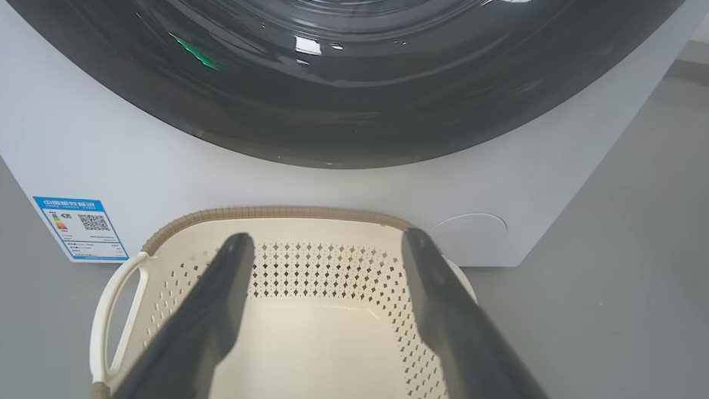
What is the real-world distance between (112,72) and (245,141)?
9.5 cm

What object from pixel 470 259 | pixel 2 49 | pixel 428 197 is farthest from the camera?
pixel 470 259

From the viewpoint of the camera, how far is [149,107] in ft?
0.79

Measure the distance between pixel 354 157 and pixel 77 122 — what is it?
221 mm

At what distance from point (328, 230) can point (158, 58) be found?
22.5cm

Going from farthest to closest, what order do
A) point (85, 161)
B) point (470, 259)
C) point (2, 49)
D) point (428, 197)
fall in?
point (470, 259), point (428, 197), point (85, 161), point (2, 49)

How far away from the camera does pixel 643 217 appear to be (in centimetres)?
63.8

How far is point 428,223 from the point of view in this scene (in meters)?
0.41

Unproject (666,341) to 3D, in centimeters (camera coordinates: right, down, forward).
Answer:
(38.9, 17.7, 46.9)

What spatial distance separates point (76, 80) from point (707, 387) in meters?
0.71

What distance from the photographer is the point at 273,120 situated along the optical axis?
261 millimetres

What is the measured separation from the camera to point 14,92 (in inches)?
9.84

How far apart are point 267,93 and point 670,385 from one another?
539 millimetres

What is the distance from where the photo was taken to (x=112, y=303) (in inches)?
10.15

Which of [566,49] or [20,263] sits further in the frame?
[20,263]

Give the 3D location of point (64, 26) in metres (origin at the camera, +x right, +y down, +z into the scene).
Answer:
(-0.170, -0.101, 0.197)

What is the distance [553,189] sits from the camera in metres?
0.39

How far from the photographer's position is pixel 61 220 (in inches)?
13.89

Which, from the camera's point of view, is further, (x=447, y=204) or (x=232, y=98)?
(x=447, y=204)

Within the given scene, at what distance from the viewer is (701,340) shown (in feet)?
1.57

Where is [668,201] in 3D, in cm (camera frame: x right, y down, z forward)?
(57.7, 0.4, 68.1)

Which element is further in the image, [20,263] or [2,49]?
[20,263]

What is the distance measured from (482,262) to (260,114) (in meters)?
0.35
